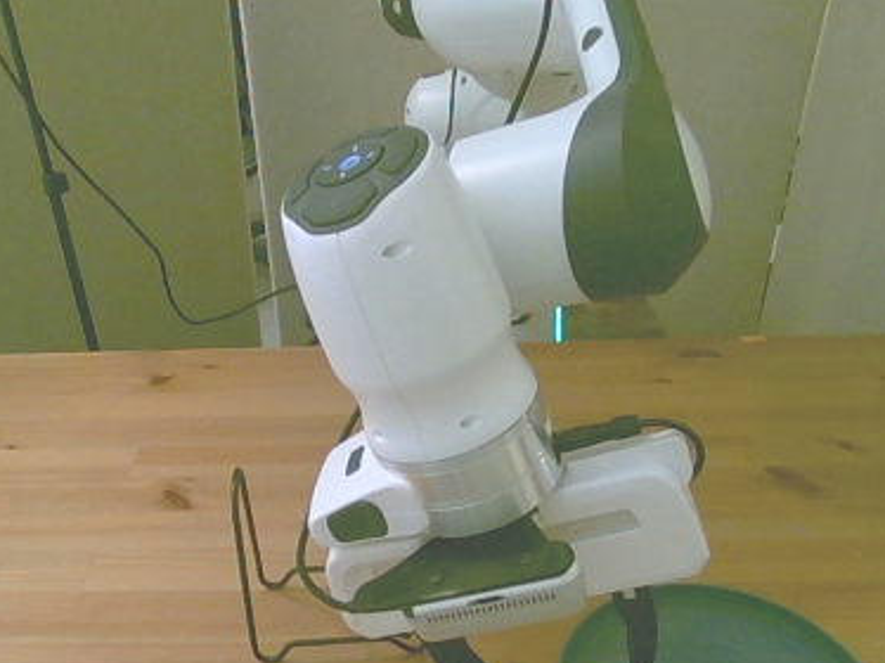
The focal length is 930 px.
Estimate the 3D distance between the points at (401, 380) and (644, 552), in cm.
16.4
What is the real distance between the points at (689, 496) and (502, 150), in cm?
19.0
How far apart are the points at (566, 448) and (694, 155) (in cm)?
14.7
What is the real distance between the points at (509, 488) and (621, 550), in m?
0.079
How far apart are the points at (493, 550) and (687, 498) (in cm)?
10.0
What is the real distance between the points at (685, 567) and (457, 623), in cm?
12.8
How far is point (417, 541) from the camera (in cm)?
46.9
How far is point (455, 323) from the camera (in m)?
0.389
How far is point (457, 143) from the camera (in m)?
0.467
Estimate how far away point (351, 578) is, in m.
0.500
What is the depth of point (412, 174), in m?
0.373
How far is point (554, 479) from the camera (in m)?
0.449
